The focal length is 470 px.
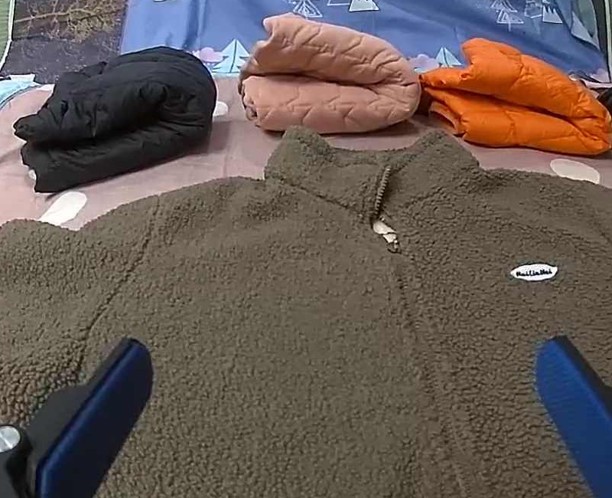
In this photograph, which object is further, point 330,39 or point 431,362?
point 330,39

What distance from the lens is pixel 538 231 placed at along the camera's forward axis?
1.191ft

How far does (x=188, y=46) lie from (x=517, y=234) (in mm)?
1083

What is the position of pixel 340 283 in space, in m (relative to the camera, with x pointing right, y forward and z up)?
(0.024, 0.329, -0.024)

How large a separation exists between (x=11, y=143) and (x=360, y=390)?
73.1 centimetres

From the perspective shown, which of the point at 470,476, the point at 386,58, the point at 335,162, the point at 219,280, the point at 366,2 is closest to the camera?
the point at 470,476

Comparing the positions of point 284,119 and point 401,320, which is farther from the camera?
point 284,119

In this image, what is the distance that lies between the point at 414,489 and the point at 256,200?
0.275 meters

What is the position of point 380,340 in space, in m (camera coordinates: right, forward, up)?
(0.046, 0.288, -0.058)

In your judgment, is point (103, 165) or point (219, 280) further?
point (103, 165)

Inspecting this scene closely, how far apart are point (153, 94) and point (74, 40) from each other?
0.973 metres

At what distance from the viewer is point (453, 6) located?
1.177 m

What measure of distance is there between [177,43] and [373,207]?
0.997m

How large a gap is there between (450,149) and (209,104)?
0.296 meters

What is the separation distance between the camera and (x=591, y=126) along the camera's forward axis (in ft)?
1.669

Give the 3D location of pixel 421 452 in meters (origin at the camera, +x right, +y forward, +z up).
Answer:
(0.058, 0.224, -0.107)

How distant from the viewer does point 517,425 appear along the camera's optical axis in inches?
9.04

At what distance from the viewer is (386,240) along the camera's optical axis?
371mm

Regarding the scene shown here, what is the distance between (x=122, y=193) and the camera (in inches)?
19.20

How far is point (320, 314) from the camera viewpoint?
30.7 cm

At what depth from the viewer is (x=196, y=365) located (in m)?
0.273

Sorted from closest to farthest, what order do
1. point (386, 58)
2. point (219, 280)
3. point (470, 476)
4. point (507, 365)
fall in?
1. point (470, 476)
2. point (507, 365)
3. point (219, 280)
4. point (386, 58)

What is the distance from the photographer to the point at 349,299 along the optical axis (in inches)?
12.51
